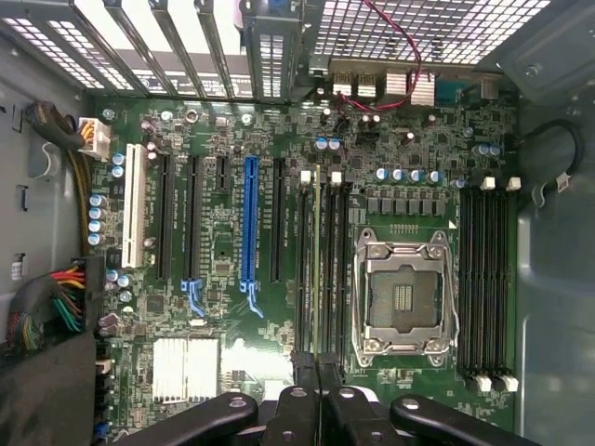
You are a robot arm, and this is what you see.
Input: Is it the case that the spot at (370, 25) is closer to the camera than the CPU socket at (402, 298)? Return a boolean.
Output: True
